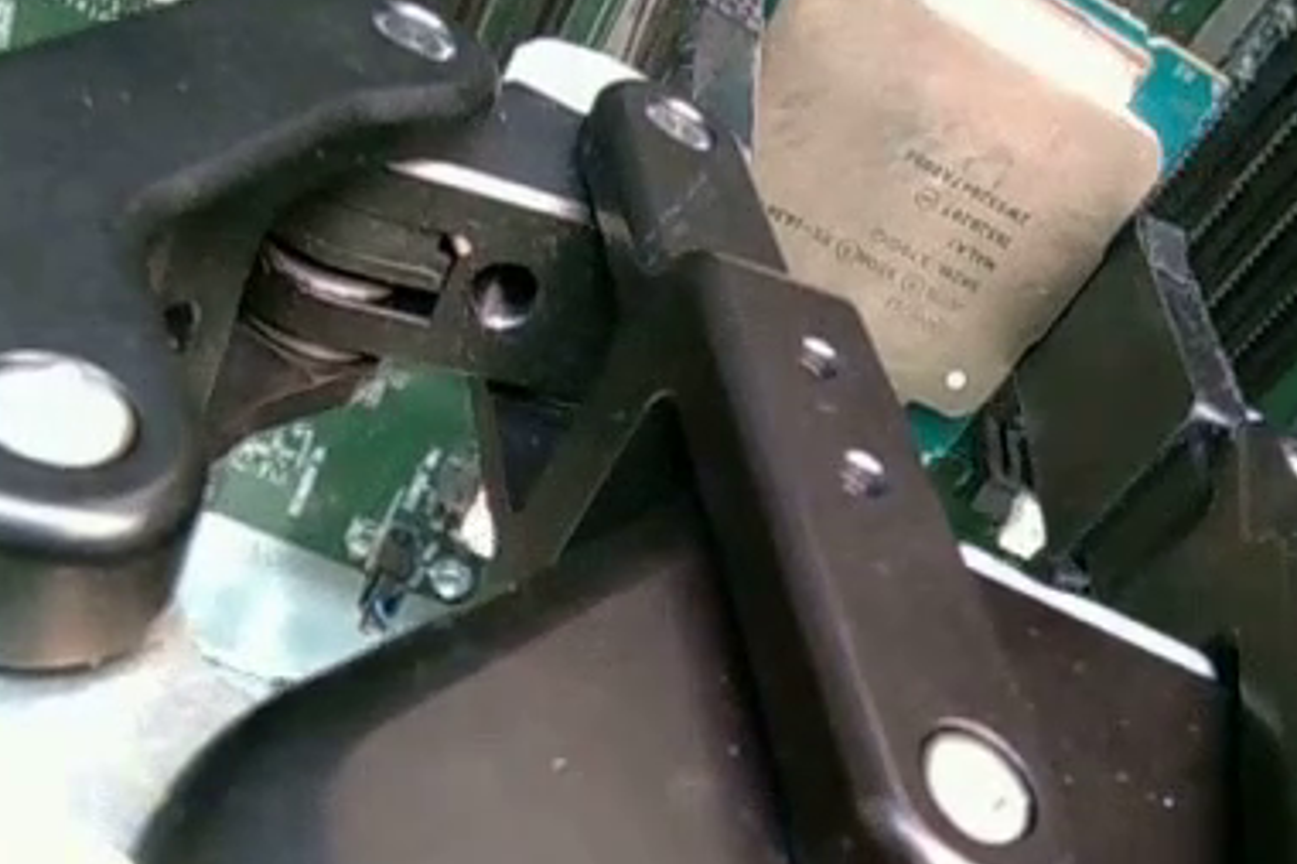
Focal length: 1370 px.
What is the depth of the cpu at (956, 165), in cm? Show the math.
Real size ≈ 4.0 cm
Opposite edges: (761, 41), (1101, 257)
Size in the image = sqrt((1101 - 761)^2 + (257 - 41)^2) = 403 px
Distance = focal length * real size / size in the image = 1370 * 4.0 / 403 = 13.6 cm
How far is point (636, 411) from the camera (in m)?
0.087
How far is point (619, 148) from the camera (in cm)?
9.8
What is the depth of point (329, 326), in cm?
9.6
